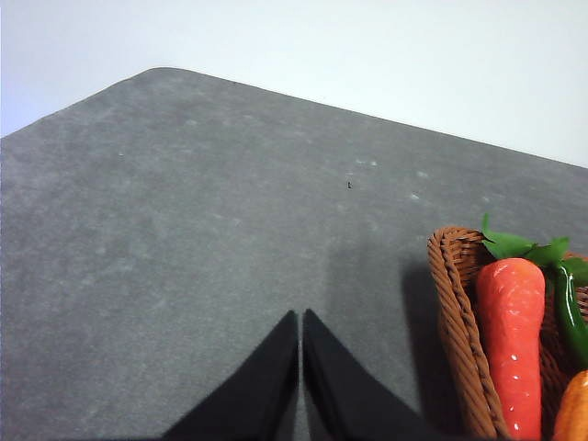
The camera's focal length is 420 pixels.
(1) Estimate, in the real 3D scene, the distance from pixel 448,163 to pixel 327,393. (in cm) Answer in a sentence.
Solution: In the real scene, pixel 448,163 and pixel 327,393 are separated by 59.1 centimetres, point to point.
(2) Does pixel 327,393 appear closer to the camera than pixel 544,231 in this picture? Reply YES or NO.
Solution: YES
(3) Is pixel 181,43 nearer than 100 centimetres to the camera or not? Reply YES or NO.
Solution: YES
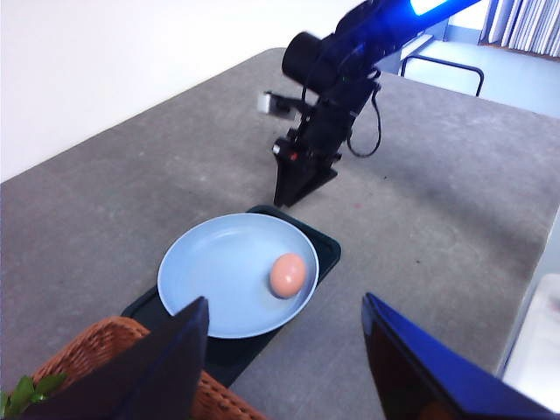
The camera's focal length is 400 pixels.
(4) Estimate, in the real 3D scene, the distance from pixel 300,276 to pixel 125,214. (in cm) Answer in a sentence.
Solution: In the real scene, pixel 300,276 and pixel 125,214 are separated by 31.8 centimetres, point to point.
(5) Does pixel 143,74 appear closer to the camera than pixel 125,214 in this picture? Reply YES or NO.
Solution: NO
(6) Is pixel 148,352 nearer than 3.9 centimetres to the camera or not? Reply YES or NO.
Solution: NO
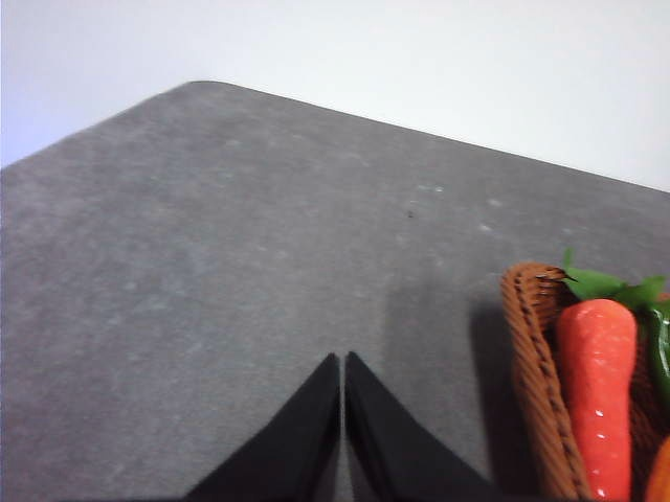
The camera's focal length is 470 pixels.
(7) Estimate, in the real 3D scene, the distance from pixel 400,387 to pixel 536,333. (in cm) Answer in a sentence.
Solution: In the real scene, pixel 400,387 and pixel 536,333 are separated by 8.9 centimetres, point to point.
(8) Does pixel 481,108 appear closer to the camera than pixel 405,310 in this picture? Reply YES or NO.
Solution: NO
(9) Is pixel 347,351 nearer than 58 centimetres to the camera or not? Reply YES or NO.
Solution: YES
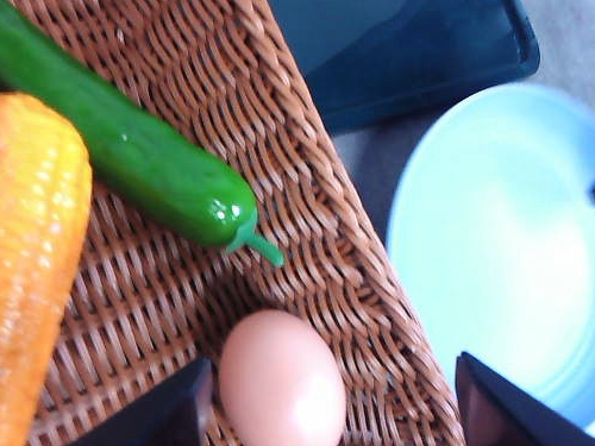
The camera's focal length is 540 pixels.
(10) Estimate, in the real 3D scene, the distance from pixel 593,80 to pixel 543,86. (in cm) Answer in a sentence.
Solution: In the real scene, pixel 593,80 and pixel 543,86 are separated by 7.5 centimetres, point to point.
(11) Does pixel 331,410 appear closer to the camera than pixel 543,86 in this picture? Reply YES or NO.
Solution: YES
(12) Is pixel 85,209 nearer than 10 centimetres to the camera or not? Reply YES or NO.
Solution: NO
